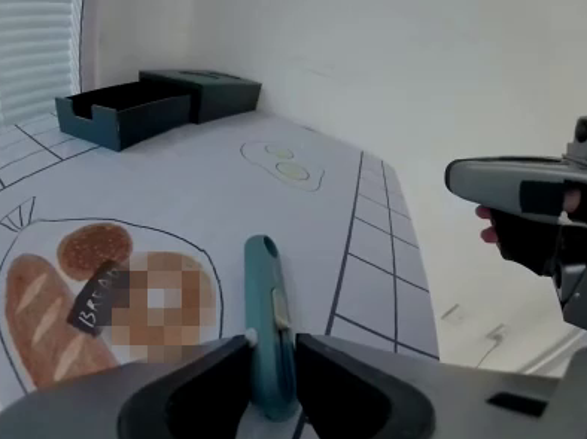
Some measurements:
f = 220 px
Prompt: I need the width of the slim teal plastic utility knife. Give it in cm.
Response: 2.1 centimetres.

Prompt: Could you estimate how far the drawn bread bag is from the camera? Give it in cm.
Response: 9.9 centimetres.

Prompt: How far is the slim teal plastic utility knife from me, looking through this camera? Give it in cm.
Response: 11.6 centimetres.

